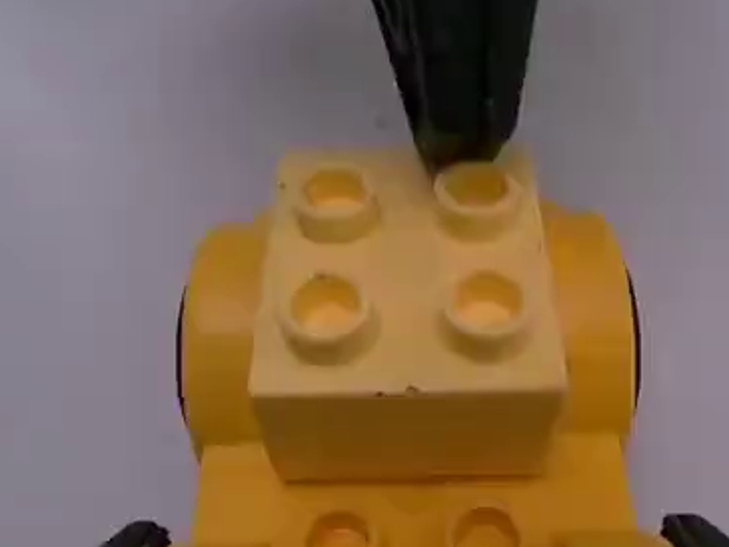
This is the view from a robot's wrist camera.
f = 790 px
**Question:** Using depth, how far is the pale block at (408, 372) from the surface at (152, 336)?
(A) 2.7 in (B) 22.3 in (C) 5.5 in (D) 11.1 in
**Answer:** A

**Question:** Using depth, how far is the surface at (572, 314) from the surface at (4, 334)?
(A) 6.4 in (B) 3.8 in (C) 2.3 in
**Answer:** B

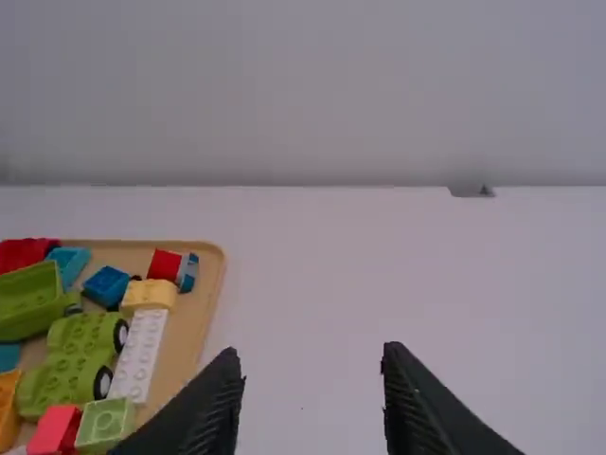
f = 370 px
**Question:** Using depth, how far is the light yellow brick at (149, 296) from the surface at (238, 77)?
(A) 8.3 in (B) 12.1 in
**Answer:** B

**Question:** Using depth, how far is the surface at (357, 264) from the white studded plate at (139, 355)?
(A) 17.4 in (B) 9.7 in
**Answer:** B

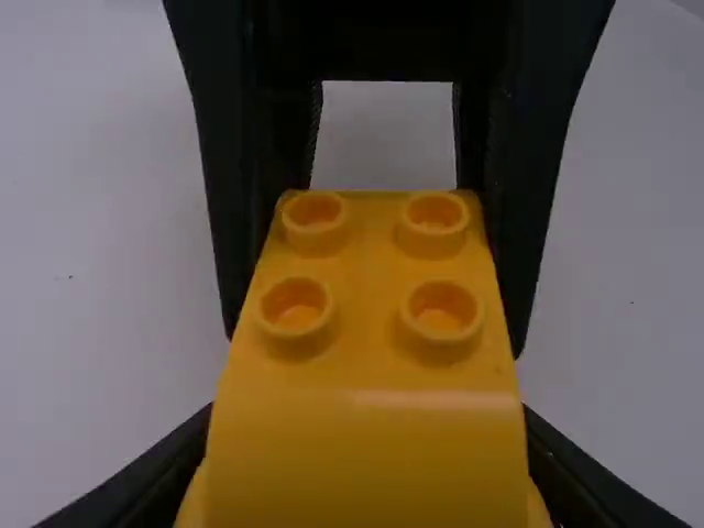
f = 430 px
**Question:** Using depth, how far is the surface at (504, 395) from the yellow block at (367, 367)?
**Answer:** 0.6 in

**Question:** Using depth, how far is the surface at (393, 107) from the surface at (416, 279)?
(A) 7.2 in (B) 4.0 in
**Answer:** A

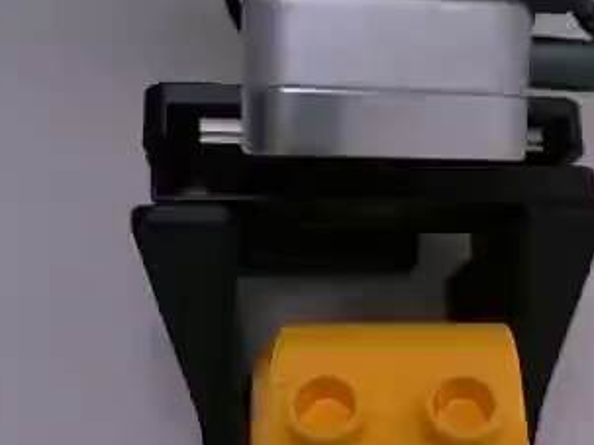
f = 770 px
**Question:** Using depth, how far is the surface at (57, 4) from the surface at (173, 38)?
(A) 1.9 in (B) 0.9 in (C) 1.4 in
**Answer:** A

**Question:** Using depth, how far is the surface at (426, 289) from the surface at (48, 398)?
(A) 14.6 in (B) 7.9 in (C) 2.3 in (D) 4.3 in
**Answer:** D

